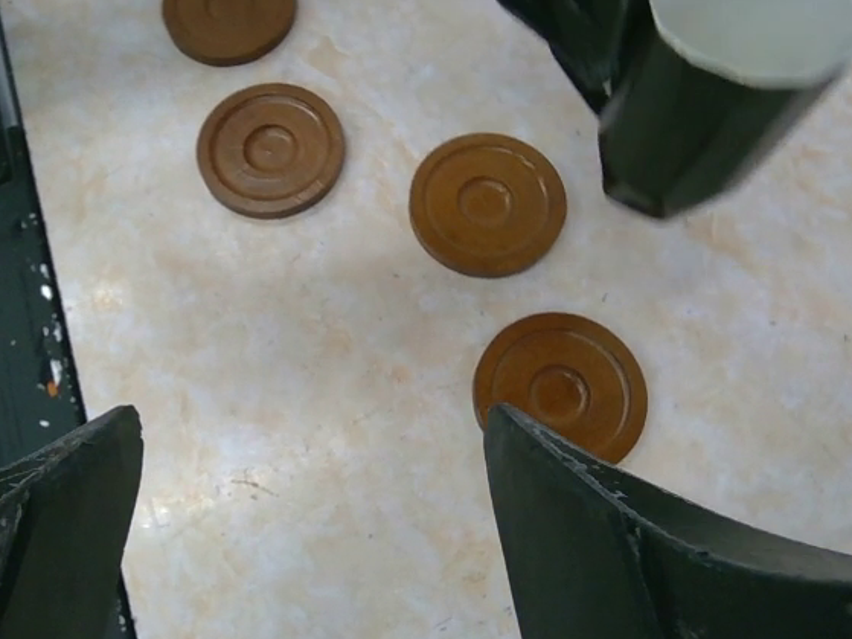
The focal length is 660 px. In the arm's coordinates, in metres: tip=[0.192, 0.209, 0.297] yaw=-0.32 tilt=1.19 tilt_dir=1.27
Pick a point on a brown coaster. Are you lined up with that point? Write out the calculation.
Brown coaster: at (488, 197)
Where the gripper would land if it went straight down: (332, 506)
Error right in the image ≈ 0.110 m
Error up in the image ≈ 0.211 m
Image right, in the arm's axes = (cos(yaw), sin(yaw)) = (cos(-0.32), sin(-0.32)) = (0.949, -0.315)
Image up, in the arm's axes = (-sin(yaw), cos(yaw)) = (0.315, 0.949)
Move = error right · image right + error up · image up = 0.110 · (0.949, -0.315) + 0.211 · (0.315, 0.949) = (0.171, 0.166) m
Target = tip + move = (0.192, 0.209) + (0.171, 0.166) = (0.363, 0.375) m
Length of the move = √(0.171² + 0.166²) = 0.238 m
Lined up (within 0.02 m)? 0.238 ≥ 0.02, so no
